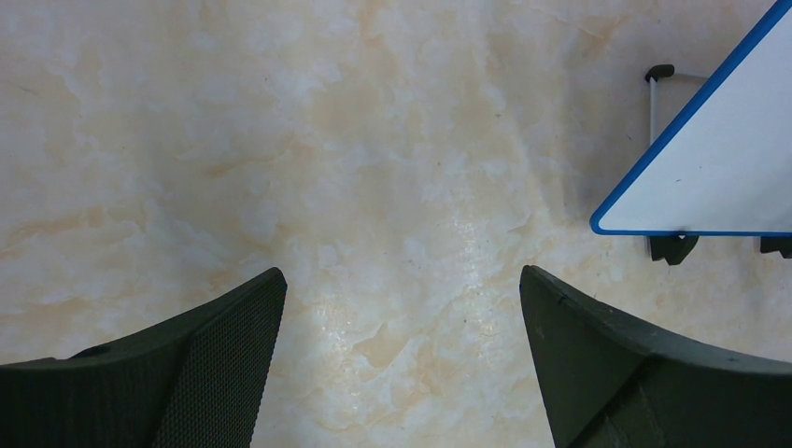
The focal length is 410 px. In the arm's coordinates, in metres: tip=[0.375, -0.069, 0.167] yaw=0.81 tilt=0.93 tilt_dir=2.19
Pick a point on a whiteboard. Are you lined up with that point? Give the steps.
Whiteboard: pixel (705, 186)
Where the gripper would land if it went straight down: (351, 258)
Gap right in the picture ≈ 0.251 m
Gap up in the picture ≈ 0.054 m
Picture right, in the arm's axes = (cos(yaw), sin(yaw)) = (cos(0.81), sin(0.81)) = (0.689, 0.724)
Picture up, in the arm's axes = (-sin(yaw), cos(yaw)) = (-0.724, 0.689)
Move = gap right × picture right + gap up × picture up = 0.251 × (0.689, 0.724) + 0.054 × (-0.724, 0.689) = (0.134, 0.219) m
Goal = tip + move = (0.375, -0.069) + (0.134, 0.219) = (0.509, 0.150) m
Distance to move = √(0.134² + 0.219²) = 0.257 m
Lined up (within 0.02 m)? 0.257 ≥ 0.02, so no
